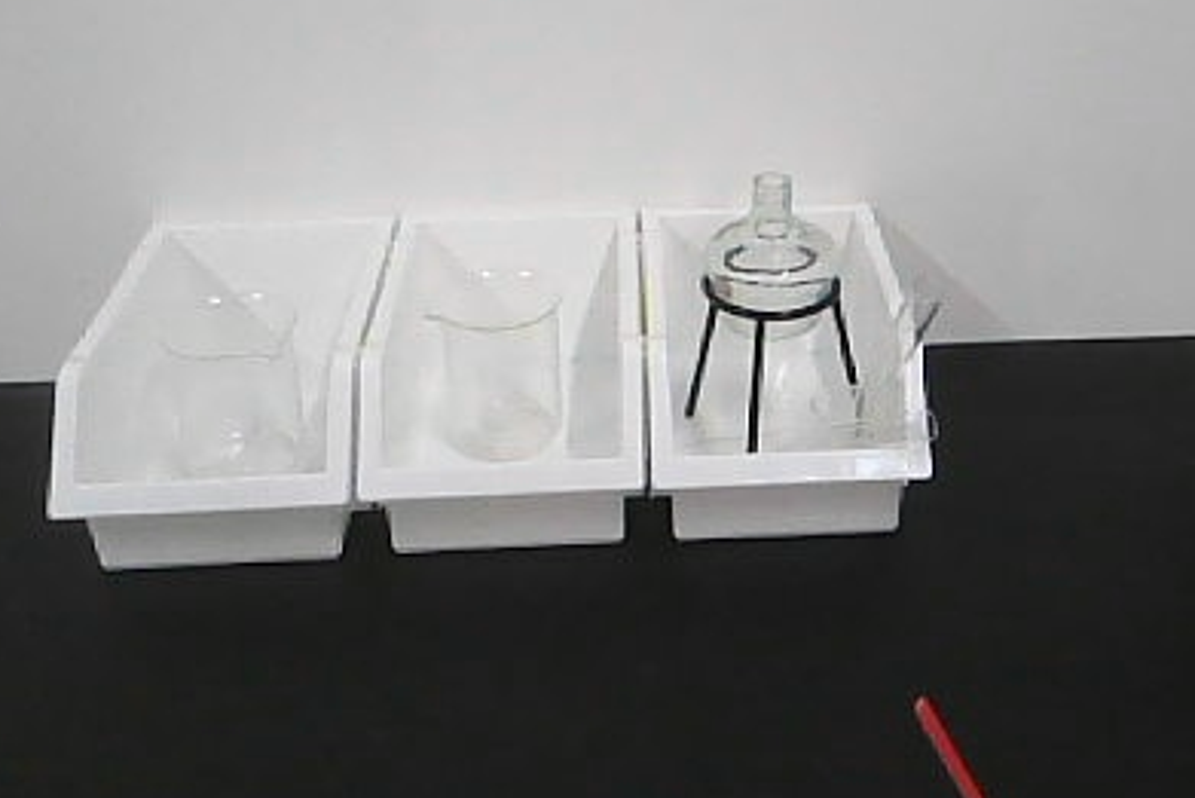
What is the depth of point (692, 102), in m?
0.98
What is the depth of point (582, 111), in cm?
97.2
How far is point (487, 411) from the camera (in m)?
0.96
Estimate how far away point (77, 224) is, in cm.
98.6
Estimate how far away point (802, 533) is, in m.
0.86
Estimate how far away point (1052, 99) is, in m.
0.99
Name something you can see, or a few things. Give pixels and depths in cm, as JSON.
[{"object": "small glass beaker right bin", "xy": [893, 368], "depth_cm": 83.8}, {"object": "round glass flask", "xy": [756, 261], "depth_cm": 88.8}]
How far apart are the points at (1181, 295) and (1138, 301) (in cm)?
3.2
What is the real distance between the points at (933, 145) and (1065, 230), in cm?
11.5
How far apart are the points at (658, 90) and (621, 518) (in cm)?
28.4
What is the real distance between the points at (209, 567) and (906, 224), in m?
0.49
